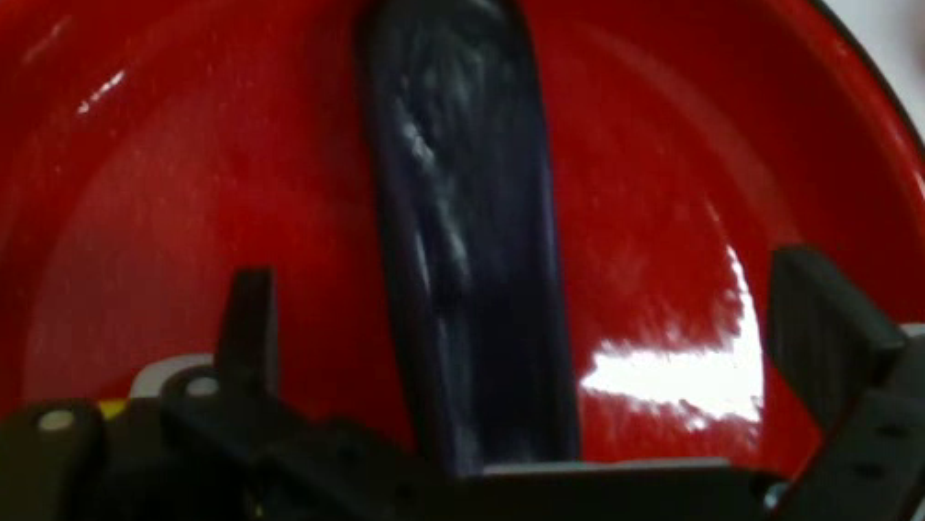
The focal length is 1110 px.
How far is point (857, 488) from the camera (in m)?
0.104
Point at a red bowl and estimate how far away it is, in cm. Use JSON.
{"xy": [125, 129], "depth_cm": 24.9}
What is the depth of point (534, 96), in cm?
22.7
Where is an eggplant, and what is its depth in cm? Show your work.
Location: (453, 111)
Edge pixels: (379, 228), (552, 204)
Apparent span = sqrt((552 - 379)^2 + (228 - 204)^2) = 175 px
Physical span: about 3.5 cm
Distance = focal length * physical span / apparent span = 1110 * 3.5 / 175 = 22.2 cm
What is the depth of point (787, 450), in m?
0.251
